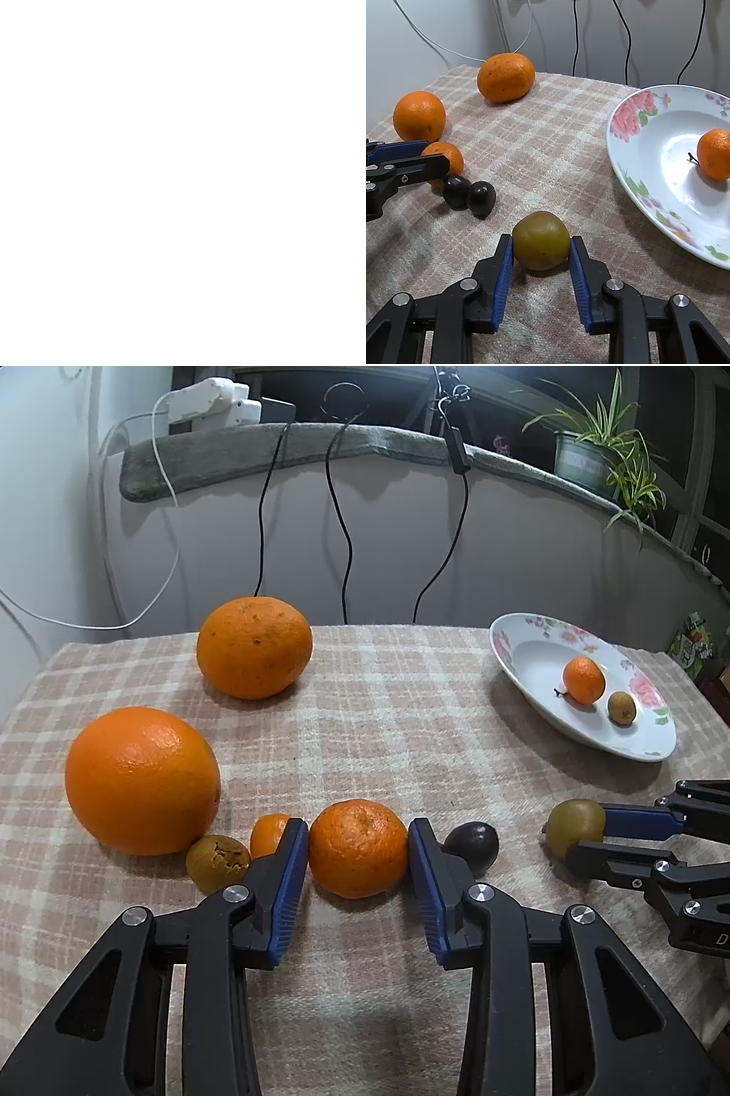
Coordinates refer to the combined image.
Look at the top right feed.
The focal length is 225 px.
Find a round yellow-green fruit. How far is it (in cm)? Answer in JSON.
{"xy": [541, 240], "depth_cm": 11.0}
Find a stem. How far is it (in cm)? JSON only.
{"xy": [693, 158], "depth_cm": 14.5}
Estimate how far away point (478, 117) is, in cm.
24.9
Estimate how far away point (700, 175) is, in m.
0.14
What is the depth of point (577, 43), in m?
0.40
